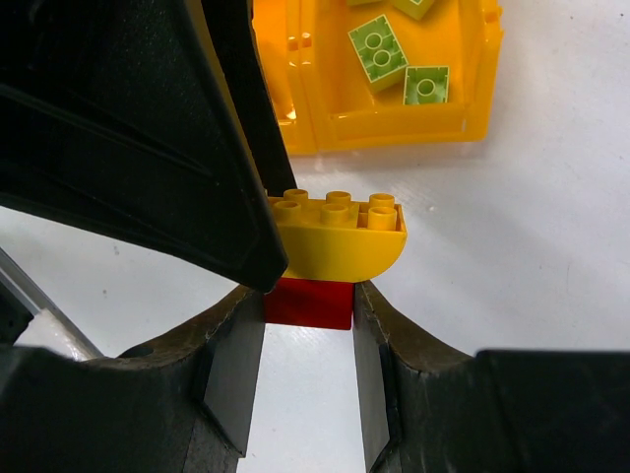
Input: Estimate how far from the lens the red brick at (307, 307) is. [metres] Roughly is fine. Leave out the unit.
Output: 0.14
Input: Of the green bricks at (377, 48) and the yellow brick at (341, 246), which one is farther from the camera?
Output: green bricks
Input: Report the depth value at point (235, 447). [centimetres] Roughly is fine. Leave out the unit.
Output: 10
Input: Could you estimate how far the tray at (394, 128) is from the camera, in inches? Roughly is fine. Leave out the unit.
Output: 10
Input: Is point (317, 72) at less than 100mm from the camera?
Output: Nope.
